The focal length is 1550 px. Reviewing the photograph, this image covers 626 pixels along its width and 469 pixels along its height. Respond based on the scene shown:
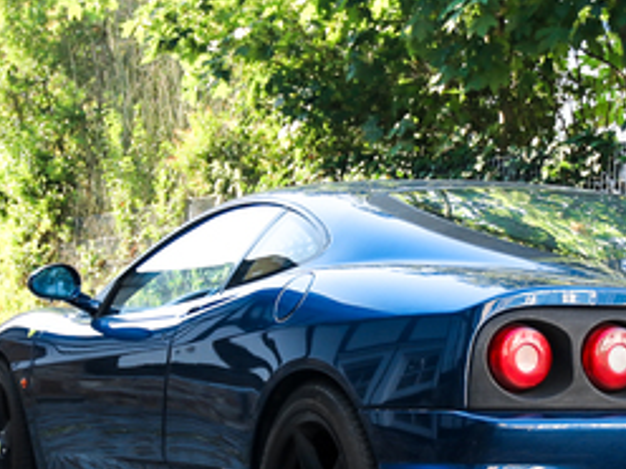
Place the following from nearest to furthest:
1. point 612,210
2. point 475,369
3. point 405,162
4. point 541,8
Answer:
point 475,369 < point 612,210 < point 541,8 < point 405,162

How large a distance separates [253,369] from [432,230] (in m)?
0.61

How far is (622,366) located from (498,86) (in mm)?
6733

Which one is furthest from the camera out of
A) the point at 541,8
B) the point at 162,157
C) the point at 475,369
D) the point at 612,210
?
the point at 162,157

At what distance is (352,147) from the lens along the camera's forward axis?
11.9 metres

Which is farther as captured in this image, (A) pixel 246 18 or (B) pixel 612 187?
(A) pixel 246 18

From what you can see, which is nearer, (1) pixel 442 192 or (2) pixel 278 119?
(1) pixel 442 192

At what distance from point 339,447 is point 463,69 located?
6.41m

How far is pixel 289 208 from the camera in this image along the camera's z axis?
4.71 meters

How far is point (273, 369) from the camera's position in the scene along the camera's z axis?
13.3 feet

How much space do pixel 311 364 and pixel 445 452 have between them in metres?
0.62

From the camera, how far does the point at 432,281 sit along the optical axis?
12.1ft

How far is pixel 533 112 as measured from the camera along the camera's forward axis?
1092 cm

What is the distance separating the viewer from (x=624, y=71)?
34.9 ft

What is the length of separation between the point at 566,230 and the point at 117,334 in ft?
5.66

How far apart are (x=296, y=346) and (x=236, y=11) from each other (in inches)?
343

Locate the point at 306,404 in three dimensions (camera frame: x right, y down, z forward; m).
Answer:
(-0.02, 0.43, 3.90)

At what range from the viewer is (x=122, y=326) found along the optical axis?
521cm

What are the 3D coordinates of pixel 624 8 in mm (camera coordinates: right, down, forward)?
(1860, -1349, 9211)

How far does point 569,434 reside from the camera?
10.9ft

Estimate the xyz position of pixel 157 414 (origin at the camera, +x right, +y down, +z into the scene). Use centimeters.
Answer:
(-47, 55, 478)

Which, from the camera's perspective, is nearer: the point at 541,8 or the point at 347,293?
the point at 347,293

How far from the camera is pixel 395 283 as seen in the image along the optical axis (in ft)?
12.4
